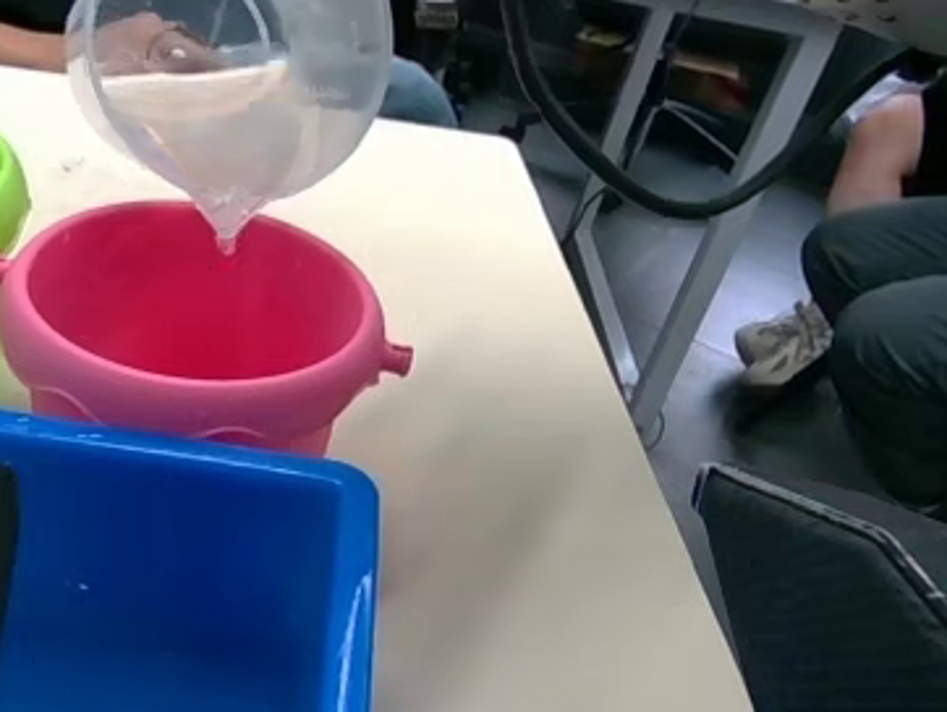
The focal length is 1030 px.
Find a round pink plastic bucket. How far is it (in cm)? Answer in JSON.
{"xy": [137, 325], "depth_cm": 33.5}
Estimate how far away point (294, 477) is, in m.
0.25
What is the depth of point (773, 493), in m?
0.09
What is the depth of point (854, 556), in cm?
7.3
